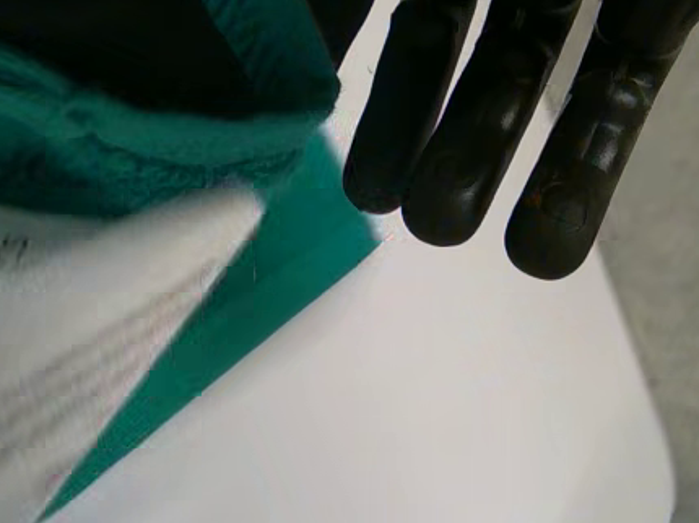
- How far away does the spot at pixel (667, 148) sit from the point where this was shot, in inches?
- Approximately 22.3 in.
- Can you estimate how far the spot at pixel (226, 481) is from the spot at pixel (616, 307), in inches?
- Roughly 19.7 in.
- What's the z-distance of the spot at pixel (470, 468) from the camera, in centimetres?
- I'd say 32.9 cm.
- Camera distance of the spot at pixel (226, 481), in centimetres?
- Maybe 21.3 cm.
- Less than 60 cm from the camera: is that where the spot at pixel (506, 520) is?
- Yes
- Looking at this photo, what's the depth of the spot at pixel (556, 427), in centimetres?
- I'd estimate 42.5 cm.
